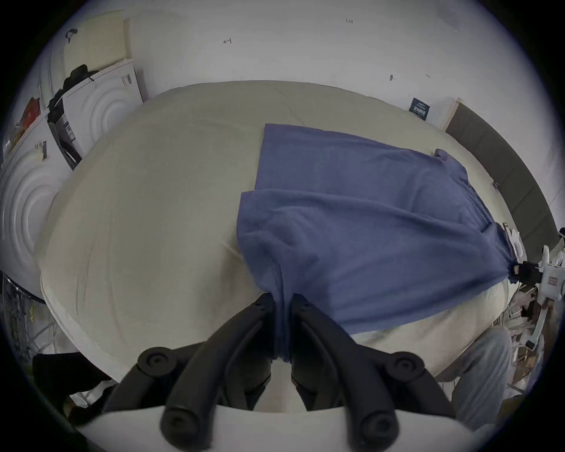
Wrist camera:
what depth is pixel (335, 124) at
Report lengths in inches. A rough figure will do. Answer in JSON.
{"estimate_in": 13}
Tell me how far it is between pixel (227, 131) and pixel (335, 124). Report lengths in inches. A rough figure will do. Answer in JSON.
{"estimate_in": 9}
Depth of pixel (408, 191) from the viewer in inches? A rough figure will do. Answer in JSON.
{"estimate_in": 8}
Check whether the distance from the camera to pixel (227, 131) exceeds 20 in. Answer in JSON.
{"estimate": false}
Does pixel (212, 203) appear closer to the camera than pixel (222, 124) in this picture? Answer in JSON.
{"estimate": true}
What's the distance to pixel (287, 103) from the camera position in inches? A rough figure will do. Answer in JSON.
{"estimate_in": 16}
